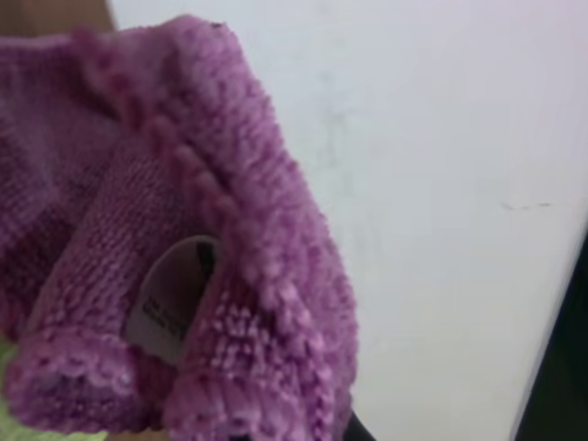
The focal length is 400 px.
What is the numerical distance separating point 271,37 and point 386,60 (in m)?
0.09

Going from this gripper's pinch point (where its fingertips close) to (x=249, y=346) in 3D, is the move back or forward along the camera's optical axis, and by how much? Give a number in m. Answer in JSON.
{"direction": "back", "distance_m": 0.029}

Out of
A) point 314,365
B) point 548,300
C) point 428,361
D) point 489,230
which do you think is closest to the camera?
point 314,365

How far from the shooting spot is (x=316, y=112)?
1.106ft

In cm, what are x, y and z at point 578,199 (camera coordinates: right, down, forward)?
(23.7, -1.8, 33.9)

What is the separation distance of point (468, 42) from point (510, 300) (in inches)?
9.98

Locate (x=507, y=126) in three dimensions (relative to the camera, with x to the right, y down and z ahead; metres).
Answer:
(0.168, -0.074, 0.319)

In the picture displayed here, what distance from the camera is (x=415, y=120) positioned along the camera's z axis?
1.078 feet

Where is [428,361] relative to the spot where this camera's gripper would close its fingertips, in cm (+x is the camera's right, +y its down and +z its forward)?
(16.3, 13.3, 37.9)

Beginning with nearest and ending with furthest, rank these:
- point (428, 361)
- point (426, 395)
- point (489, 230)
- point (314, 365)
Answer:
point (314, 365) < point (489, 230) < point (428, 361) < point (426, 395)

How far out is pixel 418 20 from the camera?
29.2cm

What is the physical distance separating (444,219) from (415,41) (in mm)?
158

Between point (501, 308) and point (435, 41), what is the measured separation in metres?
0.27

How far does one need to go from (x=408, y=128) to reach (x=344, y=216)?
0.332 feet

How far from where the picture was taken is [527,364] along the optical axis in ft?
1.47

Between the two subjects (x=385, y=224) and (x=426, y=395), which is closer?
(x=385, y=224)

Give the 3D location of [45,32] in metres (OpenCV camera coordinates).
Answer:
(-0.145, -0.110, 0.224)

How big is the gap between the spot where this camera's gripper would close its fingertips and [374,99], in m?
0.28

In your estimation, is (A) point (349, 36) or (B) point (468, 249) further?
(B) point (468, 249)

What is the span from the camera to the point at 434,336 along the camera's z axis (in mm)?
449

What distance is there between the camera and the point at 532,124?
1.035 ft

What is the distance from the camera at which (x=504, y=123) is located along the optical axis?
319 mm

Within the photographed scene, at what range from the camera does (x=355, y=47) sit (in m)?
0.31

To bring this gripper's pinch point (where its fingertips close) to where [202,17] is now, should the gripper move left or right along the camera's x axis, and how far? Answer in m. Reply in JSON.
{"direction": "left", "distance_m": 0.065}

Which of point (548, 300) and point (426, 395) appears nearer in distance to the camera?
point (548, 300)

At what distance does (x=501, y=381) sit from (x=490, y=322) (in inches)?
3.90

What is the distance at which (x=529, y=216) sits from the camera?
13.95 inches
